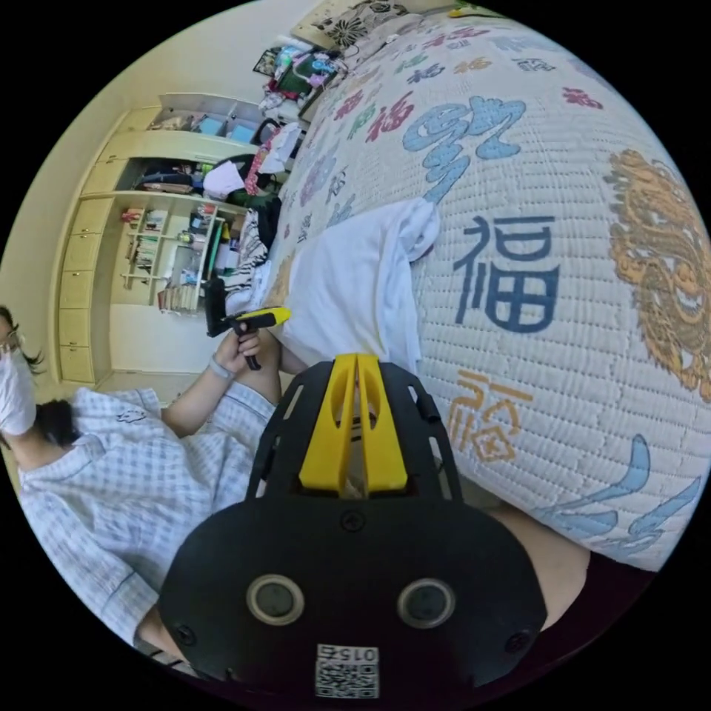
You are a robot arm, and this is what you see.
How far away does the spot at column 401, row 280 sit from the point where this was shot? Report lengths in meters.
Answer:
0.151 m
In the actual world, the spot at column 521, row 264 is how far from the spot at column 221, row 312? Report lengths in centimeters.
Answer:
43.1 cm
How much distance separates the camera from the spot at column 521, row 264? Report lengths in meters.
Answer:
0.096 m
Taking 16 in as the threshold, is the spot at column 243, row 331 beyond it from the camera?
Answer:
no
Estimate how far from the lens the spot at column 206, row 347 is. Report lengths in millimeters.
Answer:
2164 mm
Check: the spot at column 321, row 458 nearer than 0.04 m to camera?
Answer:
no
